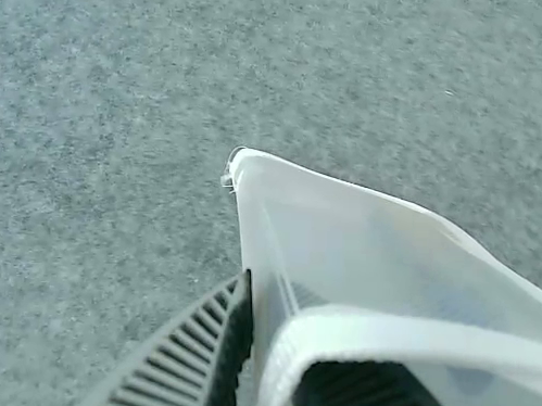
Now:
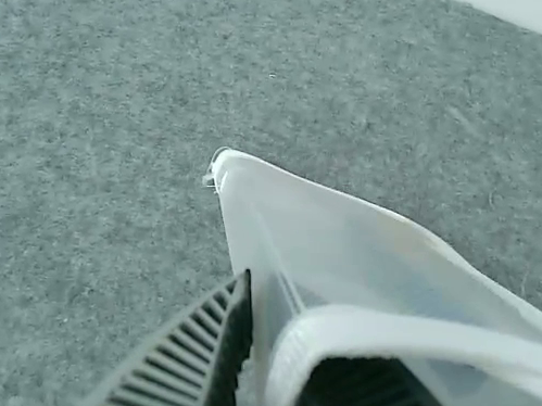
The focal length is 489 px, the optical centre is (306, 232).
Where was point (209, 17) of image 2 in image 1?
[398, 16]
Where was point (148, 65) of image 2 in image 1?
[328, 50]
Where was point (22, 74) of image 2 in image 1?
[210, 28]
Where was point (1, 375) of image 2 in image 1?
[126, 315]
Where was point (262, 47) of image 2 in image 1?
[444, 58]
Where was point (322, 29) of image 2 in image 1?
[508, 55]
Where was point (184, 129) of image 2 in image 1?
[348, 123]
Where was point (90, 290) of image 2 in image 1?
[225, 257]
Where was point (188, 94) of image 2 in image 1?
[360, 89]
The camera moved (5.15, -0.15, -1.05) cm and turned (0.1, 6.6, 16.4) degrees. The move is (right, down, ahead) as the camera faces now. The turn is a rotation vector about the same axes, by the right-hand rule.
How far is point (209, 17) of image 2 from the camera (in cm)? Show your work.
In image 1: (398, 16)
Lens distortion: small
With the camera's turn undone = (398, 16) rotated by (-0.1, -6.6, -16.4) degrees = (278, 10)
Shift in x = 278 - 209 = 69 px
Pixels from centre = 278 - 306 = -28 px
Depth = (focal length * move right - pixels from centre * move ahead) / shift = (489 * 5.15 - (-28) * (-1.05)) / 69 = (2518.35 - 29.4) / 69 = 2488.95 / 69 = 36.1 cm
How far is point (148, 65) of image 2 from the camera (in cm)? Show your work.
In image 1: (328, 50)
Lens distortion: small
With the camera's turn undone = (328, 50) rotated by (-0.1, -6.6, -16.4) degrees = (220, 59)
Shift in x = 220 - 148 = 72 px
Pixels from centre = 220 - 306 = -86 px
Depth = (focal length * move right - pixels from centre * move ahead) / shift = (489 * 5.15 - (-86) * (-1.05)) / 72 = (2518.35 - 90.3) / 72 = 2428.05 / 72 = 33.7 cm
